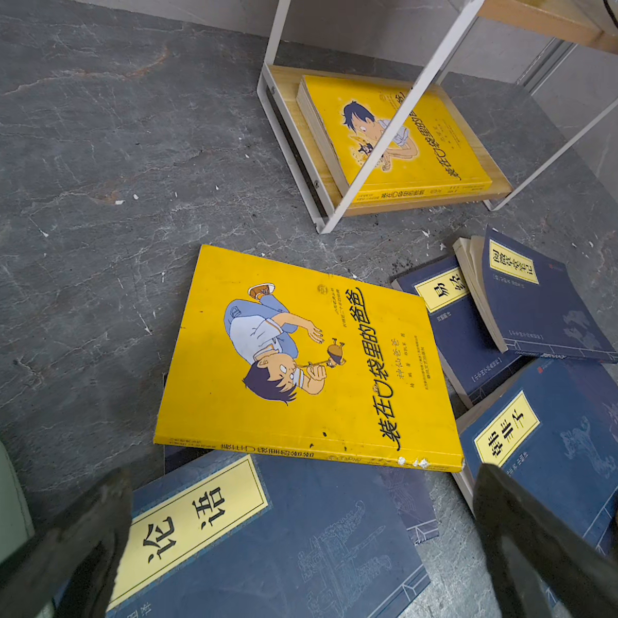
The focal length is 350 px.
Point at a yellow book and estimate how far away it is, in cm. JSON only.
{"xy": [306, 372], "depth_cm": 25.1}
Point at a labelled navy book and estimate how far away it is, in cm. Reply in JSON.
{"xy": [536, 316], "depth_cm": 37.2}
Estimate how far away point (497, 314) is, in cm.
34.4
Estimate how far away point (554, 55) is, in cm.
73.2
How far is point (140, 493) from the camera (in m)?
0.187
